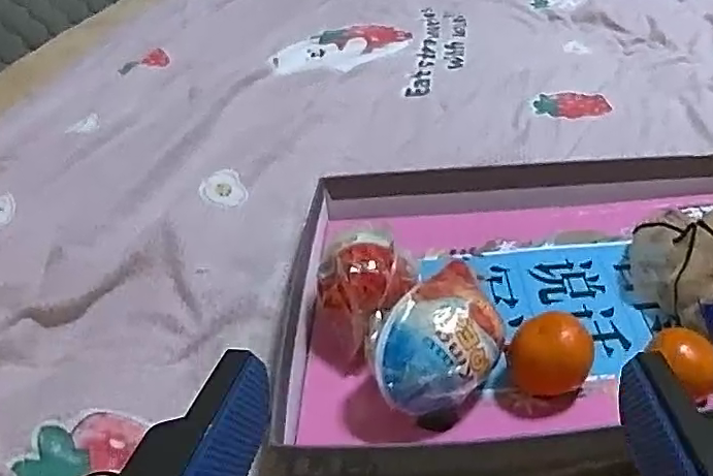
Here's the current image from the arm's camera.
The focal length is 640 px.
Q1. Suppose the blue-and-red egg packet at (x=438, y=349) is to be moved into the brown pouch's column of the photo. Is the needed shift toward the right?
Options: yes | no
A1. yes

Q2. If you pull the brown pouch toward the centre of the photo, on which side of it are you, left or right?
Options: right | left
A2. left

